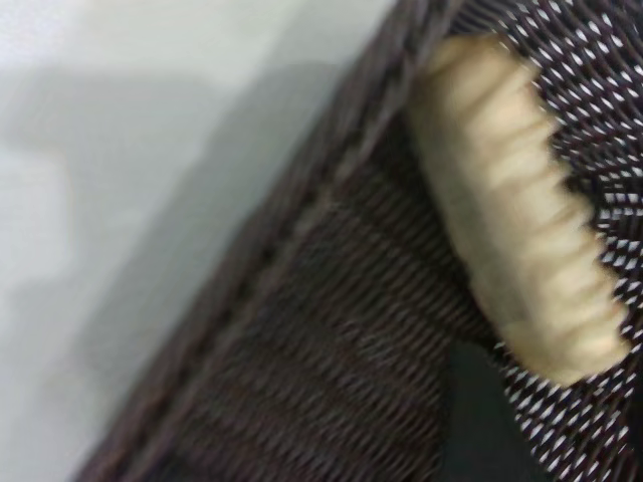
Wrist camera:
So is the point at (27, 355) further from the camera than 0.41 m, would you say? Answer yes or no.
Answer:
no
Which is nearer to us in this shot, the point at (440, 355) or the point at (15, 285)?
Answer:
the point at (15, 285)
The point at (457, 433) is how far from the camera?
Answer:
0.093 m
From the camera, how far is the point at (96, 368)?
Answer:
0.252 m
